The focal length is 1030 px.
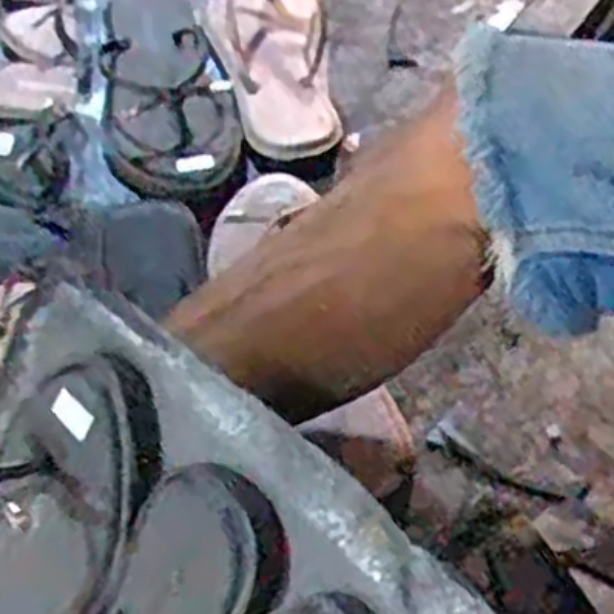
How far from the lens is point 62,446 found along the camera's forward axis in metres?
0.445

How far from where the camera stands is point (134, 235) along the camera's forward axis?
0.693 meters

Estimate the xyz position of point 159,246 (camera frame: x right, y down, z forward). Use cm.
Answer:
(-9.7, -4.0, 68.7)

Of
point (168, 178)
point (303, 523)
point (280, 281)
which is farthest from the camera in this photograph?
point (168, 178)

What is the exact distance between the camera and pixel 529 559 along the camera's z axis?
560 millimetres

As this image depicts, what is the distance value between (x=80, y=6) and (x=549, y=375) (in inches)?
19.47

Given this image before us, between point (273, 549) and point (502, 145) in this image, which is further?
point (502, 145)

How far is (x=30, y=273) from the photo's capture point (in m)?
0.692

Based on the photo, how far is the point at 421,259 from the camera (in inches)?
20.27

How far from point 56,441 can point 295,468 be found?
124 mm

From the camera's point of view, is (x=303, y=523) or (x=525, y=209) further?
(x=525, y=209)

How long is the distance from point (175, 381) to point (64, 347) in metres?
0.064

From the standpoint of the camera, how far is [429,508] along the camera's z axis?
59.5 centimetres

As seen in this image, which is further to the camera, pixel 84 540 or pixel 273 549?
pixel 84 540

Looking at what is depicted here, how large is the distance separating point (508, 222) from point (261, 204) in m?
0.242

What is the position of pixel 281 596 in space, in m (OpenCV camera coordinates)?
(-0.009, 0.103, 0.368)

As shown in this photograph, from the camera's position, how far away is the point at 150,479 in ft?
1.392

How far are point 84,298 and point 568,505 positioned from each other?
0.991 feet

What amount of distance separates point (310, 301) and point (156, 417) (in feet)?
0.410

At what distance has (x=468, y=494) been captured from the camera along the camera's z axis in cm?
60.0

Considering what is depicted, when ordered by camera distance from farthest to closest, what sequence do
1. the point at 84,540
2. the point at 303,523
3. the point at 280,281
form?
the point at 280,281 > the point at 84,540 > the point at 303,523

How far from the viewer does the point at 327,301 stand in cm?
52.5

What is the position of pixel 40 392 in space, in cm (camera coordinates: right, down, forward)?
(-11.6, 3.8, 45.8)
